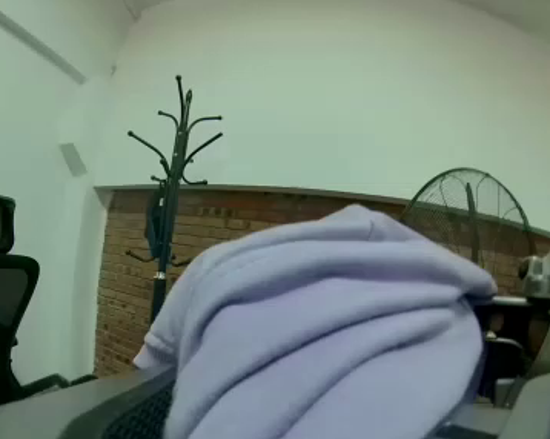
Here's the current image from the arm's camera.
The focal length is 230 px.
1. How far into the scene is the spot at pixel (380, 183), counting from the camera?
Estimated at 104.2 cm.
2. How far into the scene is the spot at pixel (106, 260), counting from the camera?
Estimated at 119.4 cm.
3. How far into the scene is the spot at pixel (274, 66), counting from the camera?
Estimated at 119.4 cm.
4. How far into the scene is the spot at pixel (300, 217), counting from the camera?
Estimated at 117.6 cm.
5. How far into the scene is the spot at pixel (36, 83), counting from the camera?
Estimated at 76.7 cm.
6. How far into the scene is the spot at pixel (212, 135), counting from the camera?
Estimated at 113.7 cm.
